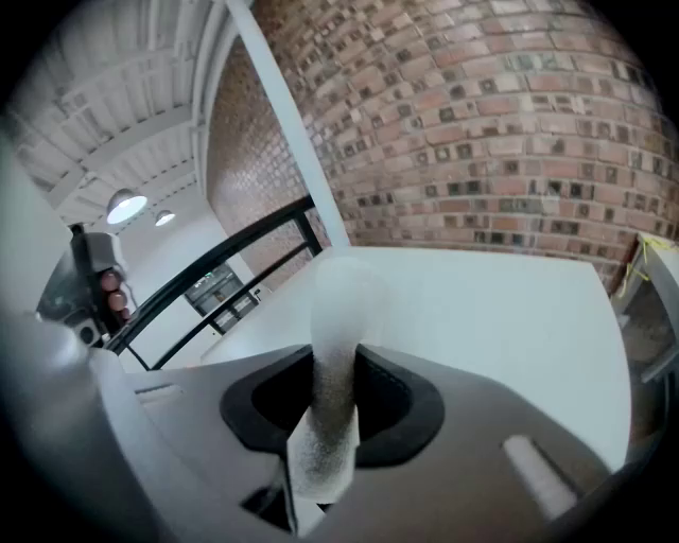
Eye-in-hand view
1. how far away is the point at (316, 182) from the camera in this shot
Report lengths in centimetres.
~65.6 centimetres
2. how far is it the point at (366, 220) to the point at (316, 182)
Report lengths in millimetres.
~315 millimetres
